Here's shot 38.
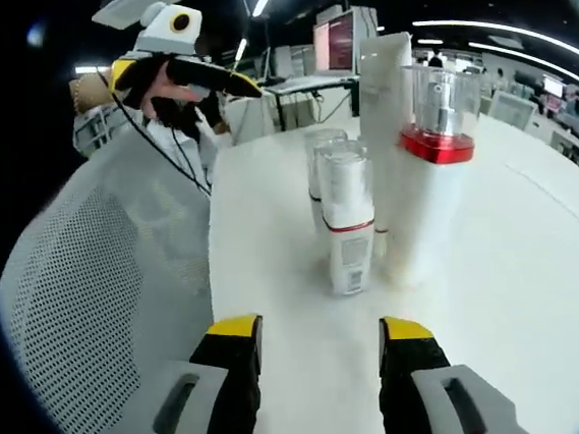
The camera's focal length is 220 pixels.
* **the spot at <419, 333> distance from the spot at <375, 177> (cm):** 11.4
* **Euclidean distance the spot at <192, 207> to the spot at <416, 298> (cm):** 31.6
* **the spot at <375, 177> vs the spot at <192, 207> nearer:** spot at <375, 177>
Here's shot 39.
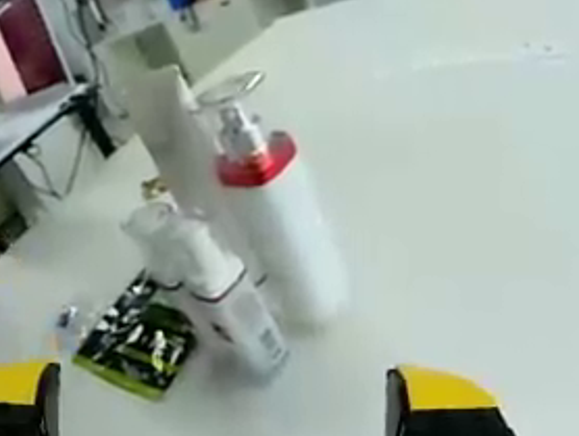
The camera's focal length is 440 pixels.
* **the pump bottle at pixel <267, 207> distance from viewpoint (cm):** 23.1
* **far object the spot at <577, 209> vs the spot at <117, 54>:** spot at <117, 54>
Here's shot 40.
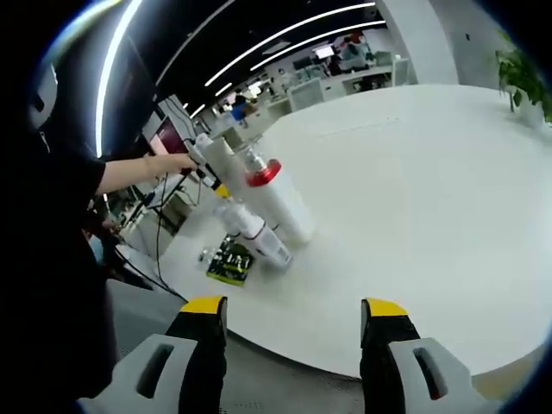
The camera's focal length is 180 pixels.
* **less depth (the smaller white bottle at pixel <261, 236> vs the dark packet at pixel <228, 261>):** smaller white bottle
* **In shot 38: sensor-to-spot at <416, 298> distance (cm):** 14.9
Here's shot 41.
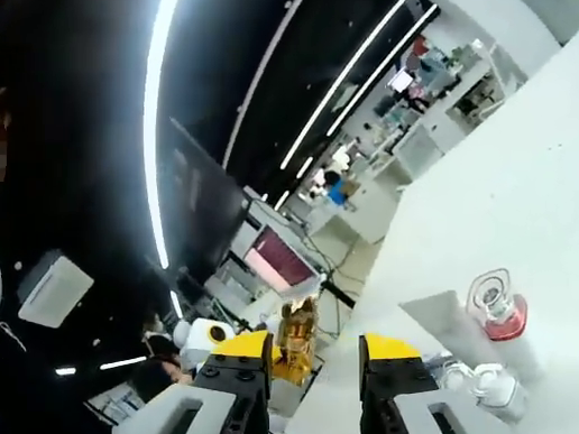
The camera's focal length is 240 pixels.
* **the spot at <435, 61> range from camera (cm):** 291.8
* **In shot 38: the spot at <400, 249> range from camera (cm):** 13.7
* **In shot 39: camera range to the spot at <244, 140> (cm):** 22.0
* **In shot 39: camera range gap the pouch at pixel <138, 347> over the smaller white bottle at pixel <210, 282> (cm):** 10.1
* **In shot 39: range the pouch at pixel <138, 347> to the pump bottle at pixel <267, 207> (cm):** 17.6
